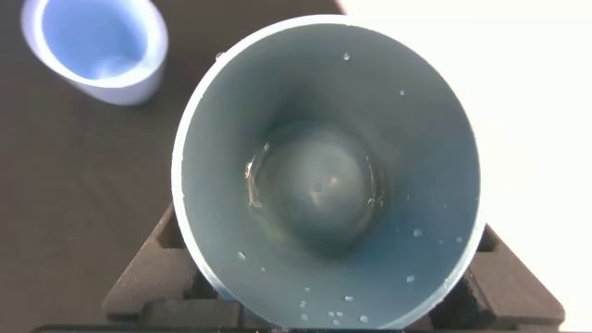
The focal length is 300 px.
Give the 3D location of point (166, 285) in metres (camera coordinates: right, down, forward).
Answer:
(-0.090, 0.082, 0.212)

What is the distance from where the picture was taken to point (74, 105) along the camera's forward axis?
0.911 ft

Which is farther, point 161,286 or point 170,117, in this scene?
point 170,117

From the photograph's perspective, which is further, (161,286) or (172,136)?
(172,136)

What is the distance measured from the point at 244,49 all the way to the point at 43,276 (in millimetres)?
261

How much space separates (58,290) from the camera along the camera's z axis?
0.861 ft

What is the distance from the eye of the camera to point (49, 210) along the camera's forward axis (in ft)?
0.871

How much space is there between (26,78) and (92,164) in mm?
93

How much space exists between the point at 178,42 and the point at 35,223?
0.217m

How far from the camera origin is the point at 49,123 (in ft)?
0.884

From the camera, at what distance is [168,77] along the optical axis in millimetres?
310

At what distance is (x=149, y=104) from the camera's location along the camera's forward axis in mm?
302

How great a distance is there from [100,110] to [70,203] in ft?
0.298

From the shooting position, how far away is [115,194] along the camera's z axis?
285 millimetres

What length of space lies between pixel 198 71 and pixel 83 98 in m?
0.111

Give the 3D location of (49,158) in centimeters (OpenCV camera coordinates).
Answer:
(-22.0, -1.0, 26.8)

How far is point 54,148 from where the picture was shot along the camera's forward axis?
27.0 centimetres

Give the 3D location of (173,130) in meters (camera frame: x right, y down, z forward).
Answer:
(-0.124, -0.040, 0.309)

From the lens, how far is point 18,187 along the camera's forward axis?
0.851 ft

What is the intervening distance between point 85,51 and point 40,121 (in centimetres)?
8.6

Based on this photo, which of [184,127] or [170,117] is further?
[170,117]
